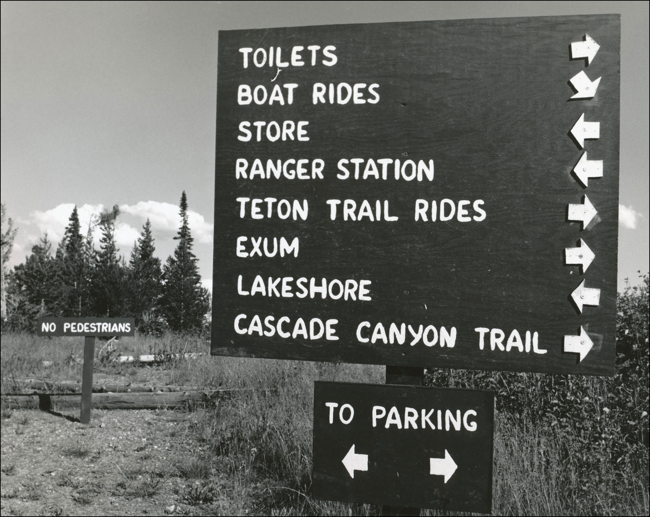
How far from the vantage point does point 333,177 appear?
5.60 feet

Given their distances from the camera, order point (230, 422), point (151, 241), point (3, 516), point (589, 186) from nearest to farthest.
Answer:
point (589, 186) → point (3, 516) → point (230, 422) → point (151, 241)

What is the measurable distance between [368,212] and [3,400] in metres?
6.95

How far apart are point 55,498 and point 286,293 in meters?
3.69

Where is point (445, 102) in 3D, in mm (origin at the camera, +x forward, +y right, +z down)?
(1673, 432, -560)

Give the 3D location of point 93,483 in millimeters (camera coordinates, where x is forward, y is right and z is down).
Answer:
(4270, -2110, 2058)

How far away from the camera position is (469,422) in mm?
1623

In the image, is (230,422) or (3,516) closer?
(3,516)

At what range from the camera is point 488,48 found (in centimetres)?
167

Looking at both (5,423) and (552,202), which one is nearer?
(552,202)

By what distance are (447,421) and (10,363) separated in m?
9.63

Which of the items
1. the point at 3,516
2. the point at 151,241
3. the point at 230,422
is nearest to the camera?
the point at 3,516

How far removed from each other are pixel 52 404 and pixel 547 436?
20.9ft

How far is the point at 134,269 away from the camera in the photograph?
147 feet

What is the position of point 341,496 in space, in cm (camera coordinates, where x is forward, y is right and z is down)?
(168, 6, 86)

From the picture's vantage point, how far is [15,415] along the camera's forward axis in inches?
243

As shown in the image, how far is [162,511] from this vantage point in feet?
12.3

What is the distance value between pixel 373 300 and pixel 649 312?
4.13m

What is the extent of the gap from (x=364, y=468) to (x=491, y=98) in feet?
4.54

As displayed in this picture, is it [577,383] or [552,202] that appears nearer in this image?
[552,202]

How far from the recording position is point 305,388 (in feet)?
18.4

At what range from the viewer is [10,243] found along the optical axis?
34219 millimetres

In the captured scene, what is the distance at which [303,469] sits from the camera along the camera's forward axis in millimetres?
3912
